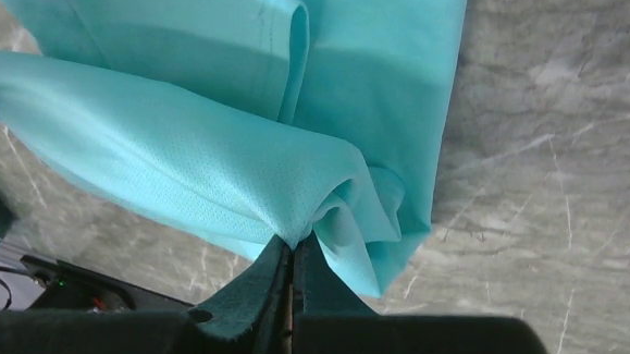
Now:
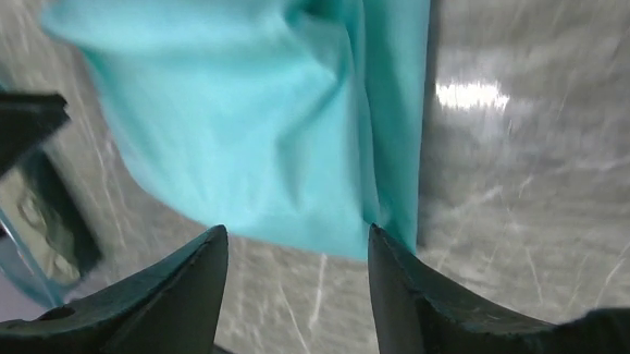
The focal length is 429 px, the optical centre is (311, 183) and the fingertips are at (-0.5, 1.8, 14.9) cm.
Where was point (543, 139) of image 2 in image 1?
[621, 81]
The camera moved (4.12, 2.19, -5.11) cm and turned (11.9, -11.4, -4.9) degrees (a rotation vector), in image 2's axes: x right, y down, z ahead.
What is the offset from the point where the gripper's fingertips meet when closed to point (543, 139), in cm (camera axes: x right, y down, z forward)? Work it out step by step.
Match in image 1: (621, 81)
Lens distortion: small
Without the rotation = (621, 81) rotated by (-11.9, 11.4, 4.9) degrees = (770, 197)
Shift in x = 770 − 543 = 227 px
Pixels from centre = 770 − 311 = 459 px
Depth = (focal length × move right − pixels from centre × move ahead) ÷ shift = (429 × 4.12 − 459 × (-5.11)) ÷ 227 = (1767.48 − (-2345.49)) ÷ 227 = 4112.97 ÷ 227 = 18.1 cm
Right of the camera = (x − centre x) × depth ÷ focal length = (543 − 311) × 18.1 ÷ 429 = 9.8 cm
Down from the camera = (y − centre y) × depth ÷ focal length = (139 − 183) × 18.1 ÷ 429 = -1.9 cm
From the fingertips = (right, down, depth) − fingertips = (9.8, -1.9, 18.1) − (-0.5, 1.8, 14.9) = (10.3, -3.7, 3.2) cm
Would the fingertips close on that exact spot? no
